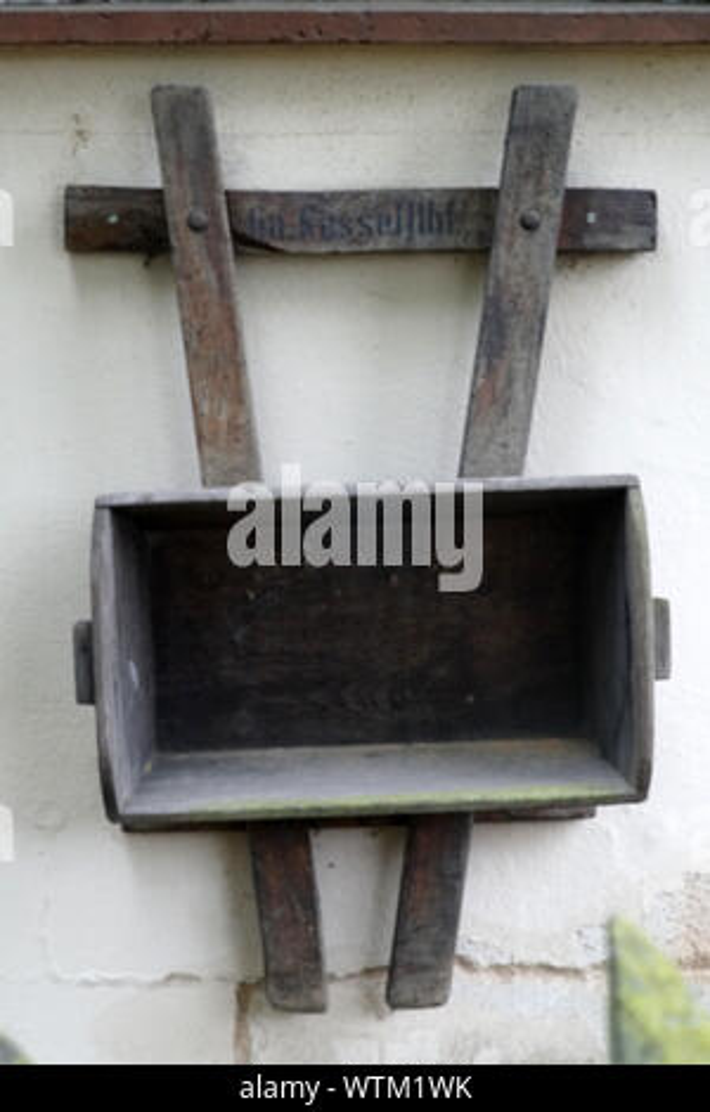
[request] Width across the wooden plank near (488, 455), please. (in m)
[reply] 0.057
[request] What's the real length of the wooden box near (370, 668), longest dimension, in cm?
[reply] 60.9
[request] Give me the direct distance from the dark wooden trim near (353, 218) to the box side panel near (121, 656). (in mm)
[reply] 505
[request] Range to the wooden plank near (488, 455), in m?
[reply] 1.958
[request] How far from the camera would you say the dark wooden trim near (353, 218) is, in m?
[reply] 2.001
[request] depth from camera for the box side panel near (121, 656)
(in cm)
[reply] 191.4
